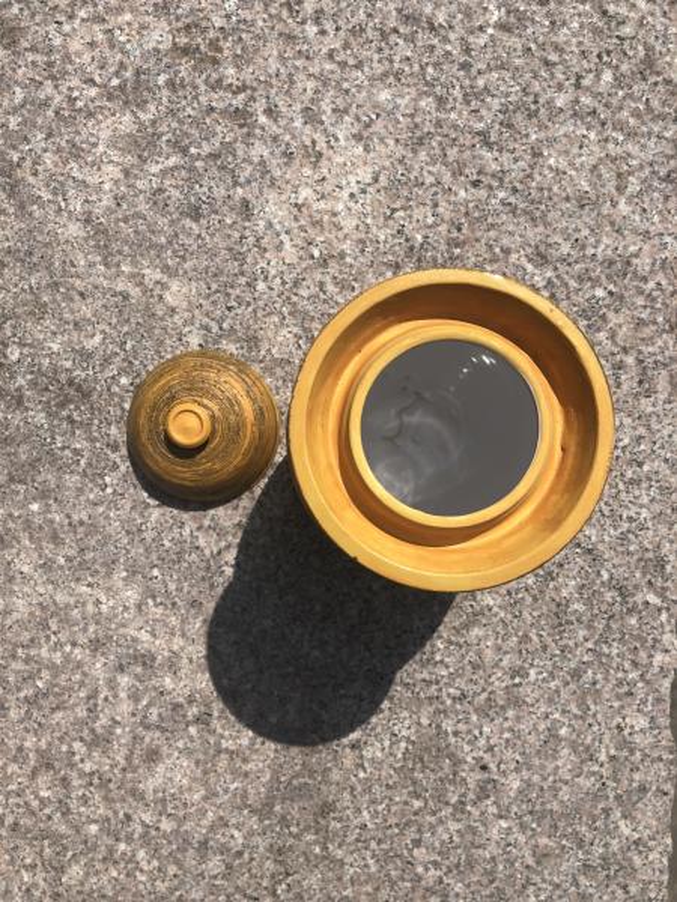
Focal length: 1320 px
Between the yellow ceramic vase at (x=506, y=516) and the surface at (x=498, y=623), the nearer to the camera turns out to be the yellow ceramic vase at (x=506, y=516).
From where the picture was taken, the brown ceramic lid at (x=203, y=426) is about 80.5 cm away.
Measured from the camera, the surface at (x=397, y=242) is 88.0 cm away.
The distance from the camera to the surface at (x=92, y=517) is 88.5 cm.
